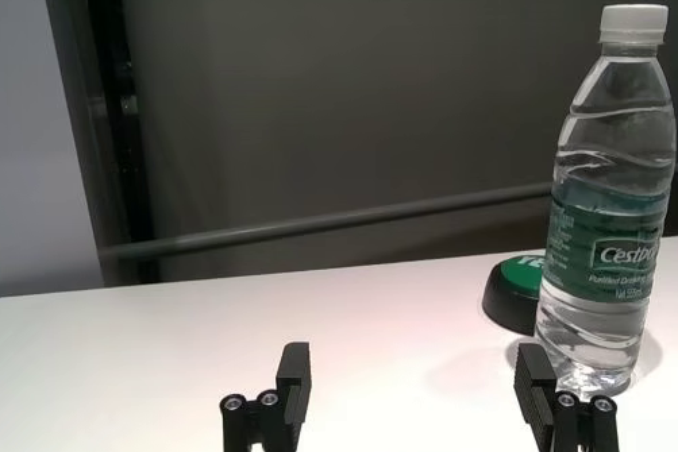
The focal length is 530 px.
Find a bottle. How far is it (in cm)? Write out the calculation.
Location: (616, 142)
Endpoints: (553, 190), (665, 209)
Apparent span = sqrt((665 - 553)^2 + (209 - 190)^2) = 114 px
Physical span: about 5.8 cm
Depth = focal length * physical span / apparent span = 530 * 5.8 / 114 = 27.0 cm
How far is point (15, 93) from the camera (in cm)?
40.1
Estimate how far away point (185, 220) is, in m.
0.851
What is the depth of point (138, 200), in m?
0.824
